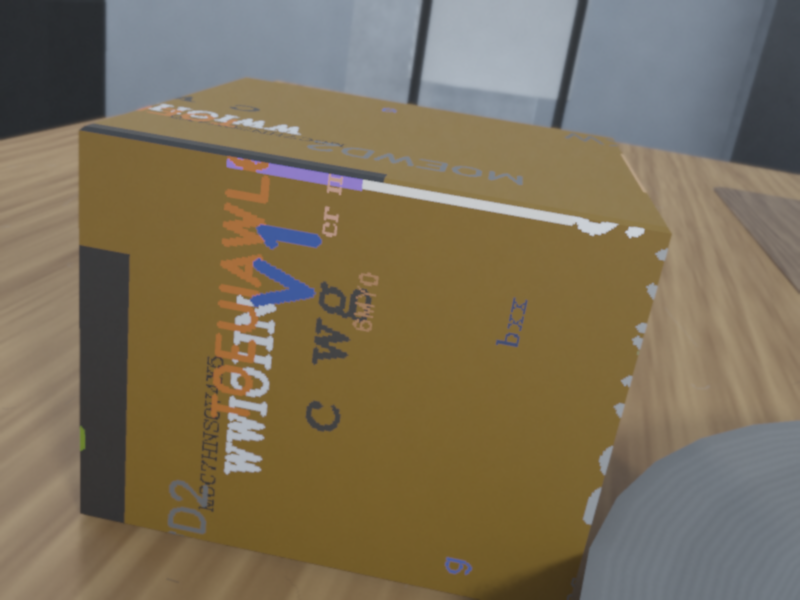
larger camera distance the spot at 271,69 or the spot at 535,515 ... The spot at 271,69.
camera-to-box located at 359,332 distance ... 152mm.
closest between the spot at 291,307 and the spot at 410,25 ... The spot at 291,307.
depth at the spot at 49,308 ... 270mm.
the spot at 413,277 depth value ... 147mm.
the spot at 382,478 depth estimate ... 163mm.
